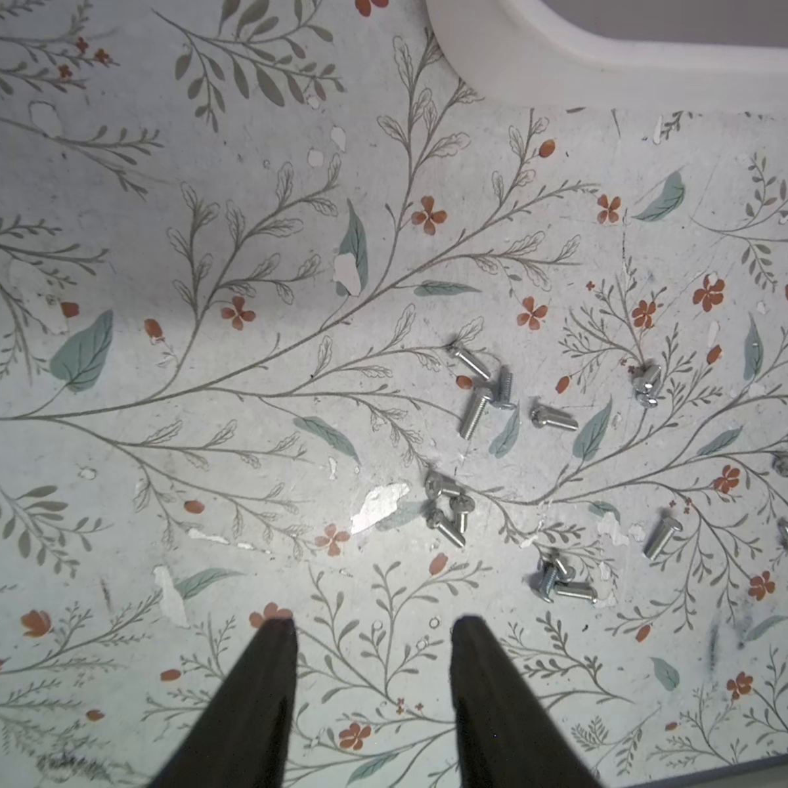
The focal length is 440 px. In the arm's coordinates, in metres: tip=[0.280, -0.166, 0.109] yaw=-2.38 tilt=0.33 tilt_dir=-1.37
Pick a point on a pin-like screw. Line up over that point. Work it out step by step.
Pin-like screw: pixel (484, 398)
Spot straight below the gripper: (343, 467)
Offset right in the picture ≈ 0.062 m
Offset up in the picture ≈ 0.028 m
Picture right, in the arm's axes = (cos(yaw), sin(yaw)) = (cos(-2.38), sin(-2.38)) = (-0.724, -0.690)
Picture up, in the arm's axes = (-sin(yaw), cos(yaw)) = (0.690, -0.724)
Move = offset right · picture right + offset up · picture up = 0.062 · (-0.724, -0.690) + 0.028 · (0.690, -0.724) = (-0.026, -0.063) m
Goal = tip + move = (0.280, -0.166) + (-0.026, -0.063) = (0.254, -0.229) m
Distance to move = √((-0.026)² + (-0.063)²) = 0.068 m
Lined up before the move (within 0.02 m)? 0.068 ≥ 0.02, so no
